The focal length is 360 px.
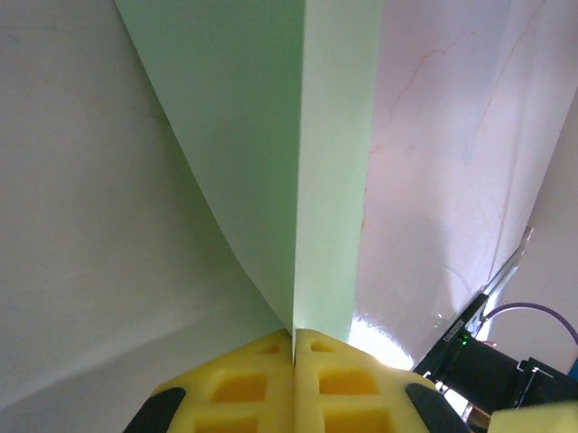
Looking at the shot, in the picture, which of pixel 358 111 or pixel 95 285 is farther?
pixel 358 111

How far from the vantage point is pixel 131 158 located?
0.080 meters

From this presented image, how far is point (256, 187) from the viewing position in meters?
0.092

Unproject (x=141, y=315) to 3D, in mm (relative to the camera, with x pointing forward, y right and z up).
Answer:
(96, -40, -27)

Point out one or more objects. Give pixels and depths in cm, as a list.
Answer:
- paper (263, 135): 8.7 cm

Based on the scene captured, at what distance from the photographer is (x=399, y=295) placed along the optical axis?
0.234 metres

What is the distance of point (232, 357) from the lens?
0.247 feet

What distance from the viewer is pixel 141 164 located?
0.082m

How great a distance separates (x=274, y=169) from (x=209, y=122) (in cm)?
2.0

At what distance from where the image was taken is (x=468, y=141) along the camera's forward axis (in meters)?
0.227

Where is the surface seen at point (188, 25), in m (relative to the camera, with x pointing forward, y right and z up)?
(0.071, -0.021, 0.039)

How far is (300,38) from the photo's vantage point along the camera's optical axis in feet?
0.309

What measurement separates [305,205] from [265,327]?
0.052 metres

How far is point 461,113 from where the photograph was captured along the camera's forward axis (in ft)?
0.666

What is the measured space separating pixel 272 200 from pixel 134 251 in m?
0.037

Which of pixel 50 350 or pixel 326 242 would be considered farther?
pixel 326 242

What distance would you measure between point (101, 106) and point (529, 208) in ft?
1.846

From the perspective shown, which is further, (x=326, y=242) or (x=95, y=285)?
(x=326, y=242)
